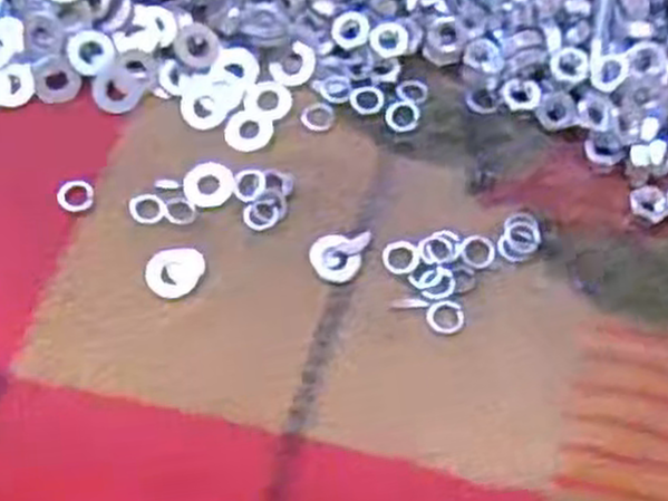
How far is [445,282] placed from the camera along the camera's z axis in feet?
0.966

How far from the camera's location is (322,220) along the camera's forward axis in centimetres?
30.3

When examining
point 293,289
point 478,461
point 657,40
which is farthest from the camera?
point 657,40

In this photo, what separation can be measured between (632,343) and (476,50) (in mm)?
118

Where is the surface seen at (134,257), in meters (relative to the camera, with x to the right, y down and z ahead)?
(-0.066, 0.003, 0.296)

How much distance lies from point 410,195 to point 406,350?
0.057 m

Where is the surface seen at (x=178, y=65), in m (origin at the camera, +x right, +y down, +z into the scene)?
(-0.056, -0.066, 0.329)

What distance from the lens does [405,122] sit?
322 millimetres

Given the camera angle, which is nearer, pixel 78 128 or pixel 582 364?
pixel 582 364

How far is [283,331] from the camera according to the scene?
286 millimetres

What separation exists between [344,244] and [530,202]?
65 mm

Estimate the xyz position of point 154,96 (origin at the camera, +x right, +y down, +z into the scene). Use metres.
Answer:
(-0.065, -0.055, 0.325)

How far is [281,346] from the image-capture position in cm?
28.4

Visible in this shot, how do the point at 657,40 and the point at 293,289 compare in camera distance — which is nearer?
the point at 293,289

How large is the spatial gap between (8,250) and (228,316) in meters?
0.077

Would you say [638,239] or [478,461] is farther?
[638,239]

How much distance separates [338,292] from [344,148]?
0.056 metres

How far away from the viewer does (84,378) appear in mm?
277

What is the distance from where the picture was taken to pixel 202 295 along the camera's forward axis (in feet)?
0.956

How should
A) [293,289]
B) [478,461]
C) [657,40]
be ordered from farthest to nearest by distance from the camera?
[657,40], [293,289], [478,461]

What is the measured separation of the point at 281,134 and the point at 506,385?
0.118 meters

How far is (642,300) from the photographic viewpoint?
0.293 metres

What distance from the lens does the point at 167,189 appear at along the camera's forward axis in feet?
1.010
